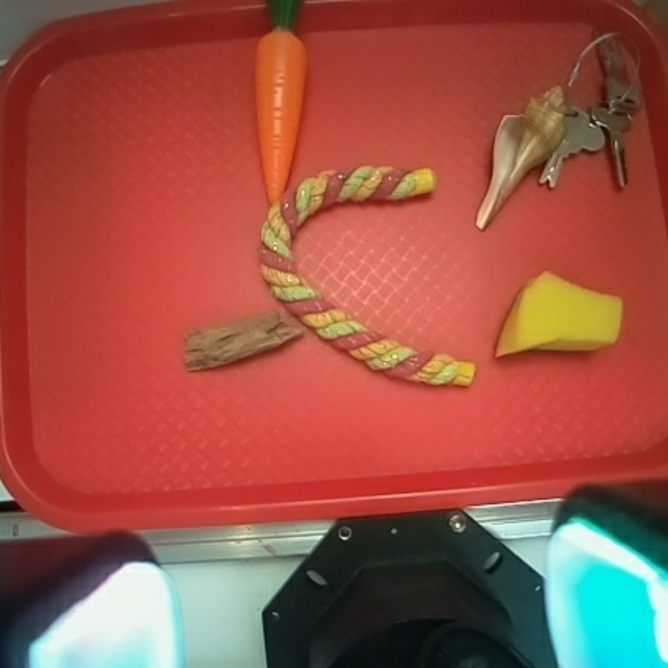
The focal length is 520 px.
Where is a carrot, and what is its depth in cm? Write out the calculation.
Pixel: (279, 98)
Edges: (256, 103), (302, 103)
Size in pixels = 302 - 256 = 46 px
True size ~ 2.6 cm
Depth = focal length * true size / size in pixels = 520 * 2.6 / 46 = 29.4 cm
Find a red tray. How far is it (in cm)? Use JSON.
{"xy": [52, 452], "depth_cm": 27.3}
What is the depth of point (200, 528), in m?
0.277
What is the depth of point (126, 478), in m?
0.273
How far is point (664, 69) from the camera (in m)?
0.284
